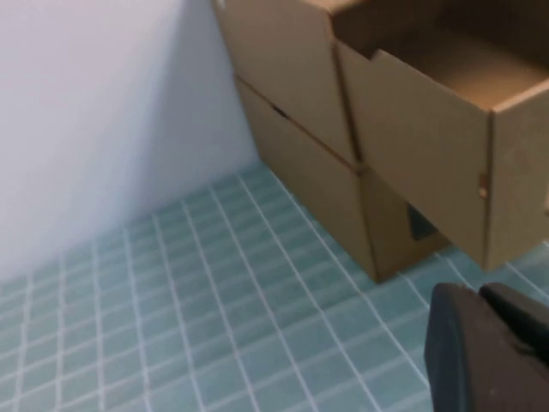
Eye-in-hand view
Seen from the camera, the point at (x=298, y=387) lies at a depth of 46.2 cm.
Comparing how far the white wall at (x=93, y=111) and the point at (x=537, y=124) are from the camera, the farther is the white wall at (x=93, y=111).
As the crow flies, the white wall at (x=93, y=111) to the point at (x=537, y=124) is 53.8 cm.
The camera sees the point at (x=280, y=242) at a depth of 62.6 cm.
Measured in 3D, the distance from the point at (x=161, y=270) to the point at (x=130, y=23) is 30.2 cm.
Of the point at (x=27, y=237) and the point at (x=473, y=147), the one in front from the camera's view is the point at (x=473, y=147).
